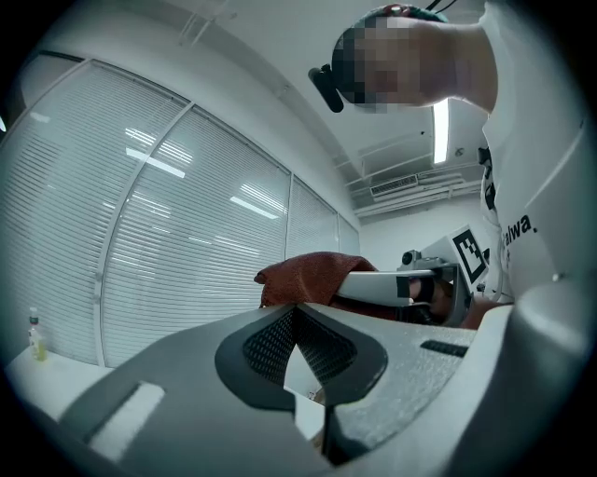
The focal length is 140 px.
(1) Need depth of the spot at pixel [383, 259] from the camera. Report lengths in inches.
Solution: roughly 90.5 in
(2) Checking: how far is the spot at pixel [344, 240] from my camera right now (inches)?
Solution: roughly 79.0 in
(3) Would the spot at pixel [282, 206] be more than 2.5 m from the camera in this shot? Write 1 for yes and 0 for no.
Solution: 0
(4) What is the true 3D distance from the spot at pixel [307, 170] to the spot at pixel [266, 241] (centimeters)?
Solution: roughly 101.7 cm
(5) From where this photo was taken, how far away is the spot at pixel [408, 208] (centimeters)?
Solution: roughly 228.1 cm
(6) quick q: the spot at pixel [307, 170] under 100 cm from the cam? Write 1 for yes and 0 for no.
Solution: 0
